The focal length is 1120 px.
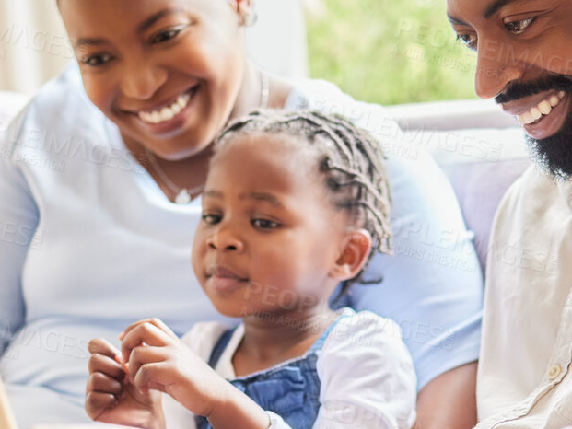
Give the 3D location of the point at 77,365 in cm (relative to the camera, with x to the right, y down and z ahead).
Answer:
(-29, 21, 156)

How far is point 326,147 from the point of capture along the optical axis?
1432 mm

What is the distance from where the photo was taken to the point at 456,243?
4.86ft

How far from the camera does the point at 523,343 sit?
1.17 metres

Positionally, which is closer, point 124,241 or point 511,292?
point 511,292

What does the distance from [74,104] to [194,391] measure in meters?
0.72

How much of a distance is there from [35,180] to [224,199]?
409mm

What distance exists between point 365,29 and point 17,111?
4.45 ft

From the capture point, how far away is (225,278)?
1.37 m

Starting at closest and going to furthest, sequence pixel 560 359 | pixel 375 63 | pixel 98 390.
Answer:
pixel 560 359, pixel 98 390, pixel 375 63

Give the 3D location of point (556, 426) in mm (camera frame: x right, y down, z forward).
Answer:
(242, 189, 979)

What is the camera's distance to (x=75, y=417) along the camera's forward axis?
4.93 feet

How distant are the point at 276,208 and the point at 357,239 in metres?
0.12

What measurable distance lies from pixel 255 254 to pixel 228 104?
1.19 ft

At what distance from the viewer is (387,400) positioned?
50.1 inches

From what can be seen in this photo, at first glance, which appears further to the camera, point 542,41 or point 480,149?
point 480,149

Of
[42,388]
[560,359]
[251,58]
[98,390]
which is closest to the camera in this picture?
[560,359]

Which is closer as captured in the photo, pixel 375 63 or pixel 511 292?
pixel 511 292

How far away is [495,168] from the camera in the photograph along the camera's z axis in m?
1.58

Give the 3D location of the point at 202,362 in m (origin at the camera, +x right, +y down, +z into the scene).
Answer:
(-0.10, 0.17, 1.28)

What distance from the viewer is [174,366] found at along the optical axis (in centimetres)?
117

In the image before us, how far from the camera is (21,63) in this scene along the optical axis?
2.64m

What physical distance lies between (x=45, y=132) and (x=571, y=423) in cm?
103
